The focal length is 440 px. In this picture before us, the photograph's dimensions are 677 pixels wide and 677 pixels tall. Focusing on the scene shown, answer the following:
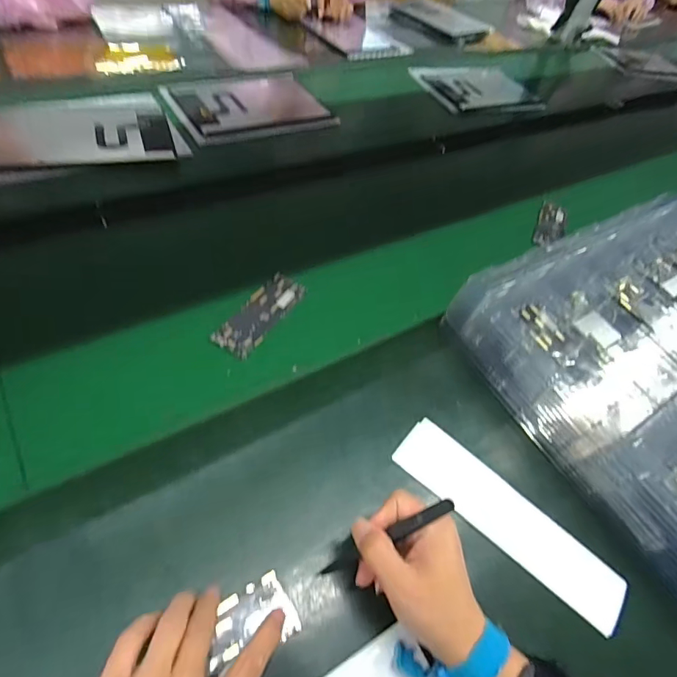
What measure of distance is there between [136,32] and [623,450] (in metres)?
1.147

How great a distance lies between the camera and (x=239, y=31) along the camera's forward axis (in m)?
1.240

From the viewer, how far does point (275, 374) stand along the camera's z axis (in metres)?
0.443

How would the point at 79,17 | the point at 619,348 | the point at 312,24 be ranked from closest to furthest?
the point at 619,348
the point at 79,17
the point at 312,24

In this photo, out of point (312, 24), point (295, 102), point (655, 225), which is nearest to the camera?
point (655, 225)

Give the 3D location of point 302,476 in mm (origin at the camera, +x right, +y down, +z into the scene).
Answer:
(-31, 121, 383)

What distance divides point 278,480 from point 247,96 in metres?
0.712

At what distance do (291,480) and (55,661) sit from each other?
0.631ft

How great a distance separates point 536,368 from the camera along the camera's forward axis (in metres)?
0.418

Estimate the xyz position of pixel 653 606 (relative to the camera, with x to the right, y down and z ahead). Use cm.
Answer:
(28.0, 23.8, 38.6)

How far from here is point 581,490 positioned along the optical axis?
413mm

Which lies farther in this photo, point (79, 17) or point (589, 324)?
point (79, 17)

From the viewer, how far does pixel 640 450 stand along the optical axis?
14.90 inches

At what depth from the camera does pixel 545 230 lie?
0.681 metres

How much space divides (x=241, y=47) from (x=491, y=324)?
1.253 metres

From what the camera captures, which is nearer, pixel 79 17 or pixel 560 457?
pixel 560 457

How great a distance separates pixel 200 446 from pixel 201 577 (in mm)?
101

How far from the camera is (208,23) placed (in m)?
1.210

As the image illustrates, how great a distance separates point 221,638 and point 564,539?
0.978ft

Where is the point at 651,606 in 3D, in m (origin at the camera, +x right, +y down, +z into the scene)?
(0.278, 0.238, 0.387)

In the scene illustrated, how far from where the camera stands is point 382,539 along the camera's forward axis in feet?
0.989

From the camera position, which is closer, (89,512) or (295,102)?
(89,512)

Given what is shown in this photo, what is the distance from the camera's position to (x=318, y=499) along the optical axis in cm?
37.4
